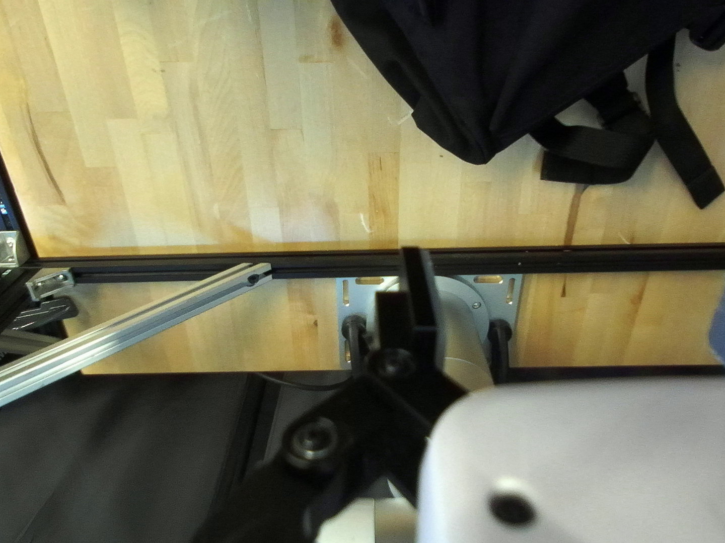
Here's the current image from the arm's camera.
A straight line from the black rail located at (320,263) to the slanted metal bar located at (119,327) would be 18.6 cm long.
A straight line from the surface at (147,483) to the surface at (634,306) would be 54.6 cm long.
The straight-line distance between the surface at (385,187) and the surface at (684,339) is 36.2 cm.
